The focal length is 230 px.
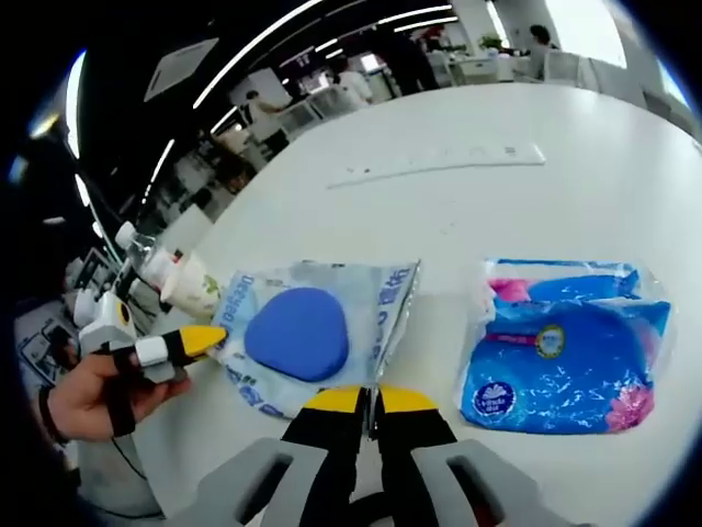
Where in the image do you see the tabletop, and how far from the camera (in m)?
[460, 219], 0.186 m

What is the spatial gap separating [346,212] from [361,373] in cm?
19.6

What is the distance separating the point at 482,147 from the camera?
0.24 m

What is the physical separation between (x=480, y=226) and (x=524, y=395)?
0.13 meters

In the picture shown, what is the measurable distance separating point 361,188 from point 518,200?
19.3 centimetres

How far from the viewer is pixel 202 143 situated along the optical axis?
2.91 meters

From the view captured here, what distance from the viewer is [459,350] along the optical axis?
12.4 cm

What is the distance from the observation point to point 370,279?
15.1 cm

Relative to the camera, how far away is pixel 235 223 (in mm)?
453

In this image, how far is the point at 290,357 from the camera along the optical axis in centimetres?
14.8

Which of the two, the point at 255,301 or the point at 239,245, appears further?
the point at 239,245

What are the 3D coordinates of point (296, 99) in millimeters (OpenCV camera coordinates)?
(-731, -1933, 1959)

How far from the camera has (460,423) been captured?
0.320 feet

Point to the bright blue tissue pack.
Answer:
(559, 349)

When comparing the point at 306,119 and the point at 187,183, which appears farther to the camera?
the point at 187,183

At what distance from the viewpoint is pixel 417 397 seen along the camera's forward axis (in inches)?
3.46

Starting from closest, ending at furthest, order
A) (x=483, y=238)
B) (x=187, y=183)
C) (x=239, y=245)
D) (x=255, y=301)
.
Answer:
(x=483, y=238), (x=255, y=301), (x=239, y=245), (x=187, y=183)

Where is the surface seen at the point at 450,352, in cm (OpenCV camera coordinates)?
(5.2, 4.6, 12.5)

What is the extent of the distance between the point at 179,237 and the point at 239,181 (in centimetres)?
243.8
